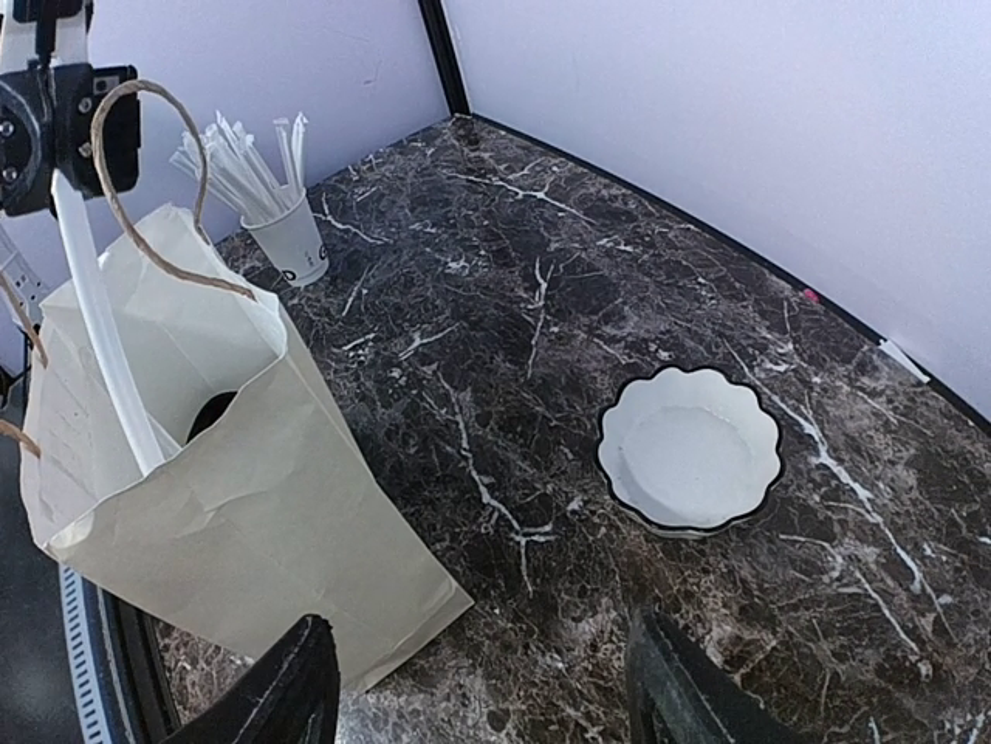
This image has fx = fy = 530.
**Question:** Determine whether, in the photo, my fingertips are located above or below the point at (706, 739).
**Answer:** above

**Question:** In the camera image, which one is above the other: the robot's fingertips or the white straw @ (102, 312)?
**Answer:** the white straw @ (102, 312)

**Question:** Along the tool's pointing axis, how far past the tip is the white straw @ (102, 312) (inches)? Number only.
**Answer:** 3.6

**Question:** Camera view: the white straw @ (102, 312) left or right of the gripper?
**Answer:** left

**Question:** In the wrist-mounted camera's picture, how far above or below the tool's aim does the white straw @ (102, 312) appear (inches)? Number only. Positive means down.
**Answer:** -1.5

